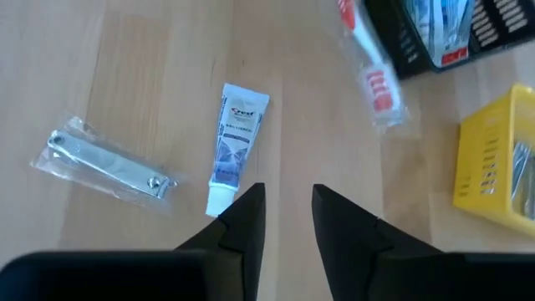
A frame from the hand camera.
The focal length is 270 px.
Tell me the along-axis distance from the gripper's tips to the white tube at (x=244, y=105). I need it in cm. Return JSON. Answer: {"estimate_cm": 11.3}
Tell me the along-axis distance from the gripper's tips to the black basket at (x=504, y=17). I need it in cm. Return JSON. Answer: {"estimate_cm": 20.4}
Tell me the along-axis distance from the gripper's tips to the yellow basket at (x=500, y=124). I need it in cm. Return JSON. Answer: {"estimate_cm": 11.5}
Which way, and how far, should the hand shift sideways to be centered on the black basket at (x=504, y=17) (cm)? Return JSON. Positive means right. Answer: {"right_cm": 22.8}
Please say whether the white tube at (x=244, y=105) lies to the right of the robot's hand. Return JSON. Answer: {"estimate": false}
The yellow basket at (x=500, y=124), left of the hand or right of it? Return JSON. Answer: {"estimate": "right"}
